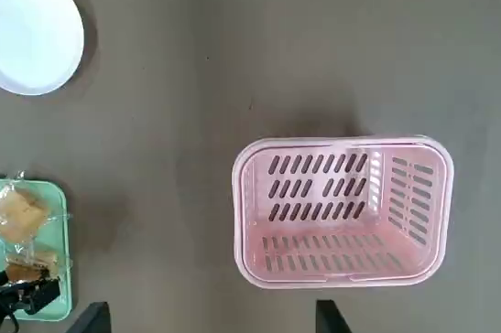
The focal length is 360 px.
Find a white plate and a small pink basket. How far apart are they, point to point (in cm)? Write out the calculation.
White plate: at (21, 21), depth ≈ 54.3 cm
Small pink basket: at (341, 211), depth ≈ 60.7 cm
Offset in the image plane ≈ 59.3 cm
Depth offset = 60.7 − 54.3 = 6.4 cm
Straight-line distance = √(offset in the image plane² + depth offset²) = √(59.3² + 6.4²) = 59.6 cm
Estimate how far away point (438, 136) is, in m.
0.576
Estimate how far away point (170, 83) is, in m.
0.565
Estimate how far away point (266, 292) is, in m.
0.643
